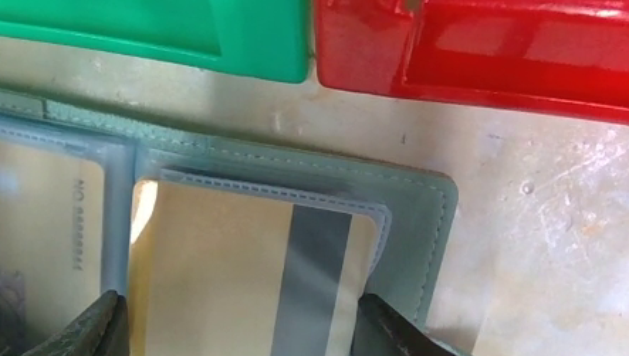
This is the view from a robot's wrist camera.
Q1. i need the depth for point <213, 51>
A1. 11.0 centimetres

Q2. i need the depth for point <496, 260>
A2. 14.8 centimetres

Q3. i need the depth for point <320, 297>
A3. 14.0 centimetres

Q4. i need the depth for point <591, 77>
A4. 10.2 centimetres

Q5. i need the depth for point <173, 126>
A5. 15.1 centimetres

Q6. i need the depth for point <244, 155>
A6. 14.9 centimetres

